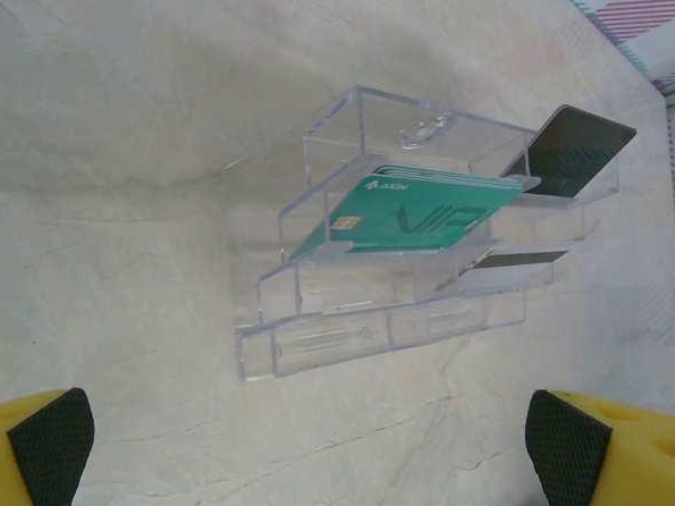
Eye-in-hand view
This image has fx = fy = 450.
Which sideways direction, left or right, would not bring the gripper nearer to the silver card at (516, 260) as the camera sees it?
Left.
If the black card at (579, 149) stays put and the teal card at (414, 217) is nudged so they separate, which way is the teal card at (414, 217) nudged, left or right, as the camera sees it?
Left.
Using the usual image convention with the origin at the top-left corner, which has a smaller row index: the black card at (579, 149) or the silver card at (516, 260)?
The black card.
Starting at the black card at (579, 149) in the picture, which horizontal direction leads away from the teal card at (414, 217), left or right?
Right.
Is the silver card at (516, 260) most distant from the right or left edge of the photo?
Left.
